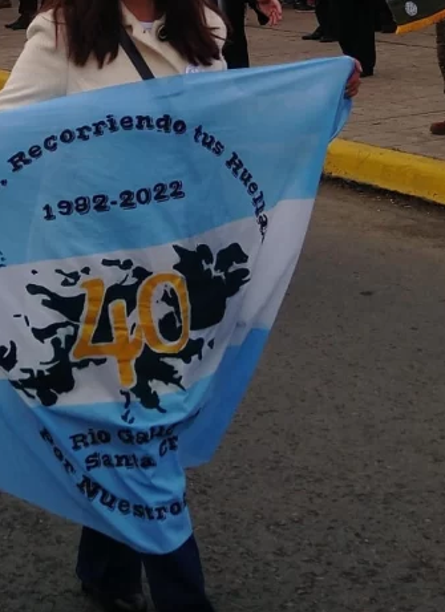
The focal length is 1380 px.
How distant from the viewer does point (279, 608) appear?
351 cm

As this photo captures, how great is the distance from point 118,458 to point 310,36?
11189mm

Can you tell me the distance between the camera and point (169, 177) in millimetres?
2972

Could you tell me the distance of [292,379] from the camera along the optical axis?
16.8 feet

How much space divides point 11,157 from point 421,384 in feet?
8.22

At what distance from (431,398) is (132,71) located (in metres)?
2.18

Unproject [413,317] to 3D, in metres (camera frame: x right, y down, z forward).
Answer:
(0.81, 0.05, 5.86)

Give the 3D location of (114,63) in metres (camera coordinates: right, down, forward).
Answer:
(-0.25, -0.56, 3.13)

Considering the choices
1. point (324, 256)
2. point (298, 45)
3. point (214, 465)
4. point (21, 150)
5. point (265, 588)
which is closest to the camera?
point (21, 150)

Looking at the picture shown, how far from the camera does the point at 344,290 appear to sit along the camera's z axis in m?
6.31

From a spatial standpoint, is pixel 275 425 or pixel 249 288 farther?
pixel 275 425

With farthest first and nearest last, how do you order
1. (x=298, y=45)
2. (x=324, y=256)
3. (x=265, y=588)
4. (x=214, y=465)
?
(x=298, y=45), (x=324, y=256), (x=214, y=465), (x=265, y=588)

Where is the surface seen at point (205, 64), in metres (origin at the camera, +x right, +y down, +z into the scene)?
(-0.04, -0.57, 3.25)

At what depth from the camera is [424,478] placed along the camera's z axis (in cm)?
424

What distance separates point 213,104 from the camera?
120 inches

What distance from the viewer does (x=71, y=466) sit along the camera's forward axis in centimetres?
295

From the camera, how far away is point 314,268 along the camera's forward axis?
6689 mm

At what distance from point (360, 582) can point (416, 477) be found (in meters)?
0.69

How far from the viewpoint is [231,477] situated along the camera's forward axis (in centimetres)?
426

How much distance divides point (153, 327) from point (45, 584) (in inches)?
39.1

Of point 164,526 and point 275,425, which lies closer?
point 164,526

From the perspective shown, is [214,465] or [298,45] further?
[298,45]

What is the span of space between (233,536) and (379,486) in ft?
1.83
